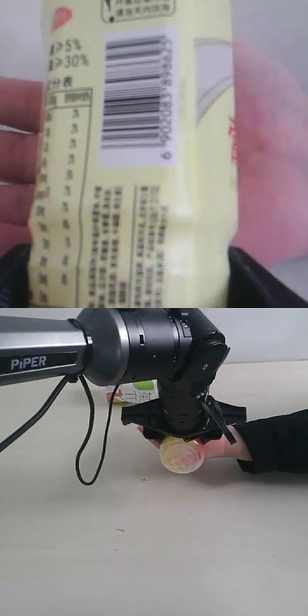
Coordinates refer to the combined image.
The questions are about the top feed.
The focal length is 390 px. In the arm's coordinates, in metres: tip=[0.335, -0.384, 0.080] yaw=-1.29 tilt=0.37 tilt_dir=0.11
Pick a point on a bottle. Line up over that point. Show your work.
Bottle: pixel (137, 197)
Going straight down, the gripper lands at: (133, 274)
Offset right in the picture: about -0.002 m
Offset up in the picture: about 0.026 m
Picture right, in the arm's axes = (cos(yaw), sin(yaw)) = (cos(-1.29), sin(-1.29)) = (0.277, -0.961)
Picture up, in the arm's axes = (-sin(yaw), cos(yaw)) = (0.961, 0.277)
Move = offset right * picture right + offset up * picture up = -0.002 * (0.277, -0.961) + 0.026 * (0.961, 0.277) = (0.024, 0.009) m
Goal = tip + move = (0.335, -0.384) + (0.024, 0.009) = (0.359, -0.375) m
Length of the move = sqrt(0.024^2 + 0.009^2) = 0.026 m
Lined up to begin with (within 0.02 m)? 0.026 >= 0.02, so no
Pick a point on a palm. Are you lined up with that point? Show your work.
Palm: pixel (287, 181)
Going straight down, the gripper lands at: (133, 274)
Offset right in the picture: about 0.058 m
Offset up in the picture: about 0.028 m
Picture right, in the arm's axes = (cos(yaw), sin(yaw)) = (cos(-1.29), sin(-1.29)) = (0.277, -0.961)
Picture up, in the arm's axes = (-sin(yaw), cos(yaw)) = (0.961, 0.277)
Move = offset right * picture right + offset up * picture up = 0.058 * (0.277, -0.961) + 0.028 * (0.961, 0.277) = (0.043, -0.048) m
Goal = tip + move = (0.335, -0.384) + (0.043, -0.048) = (0.378, -0.432) m
Length of the move = sqrt(0.043^2 + (-0.048)^2) = 0.064 m
Lined up (within 0.02 m)? 0.064 >= 0.02, so no
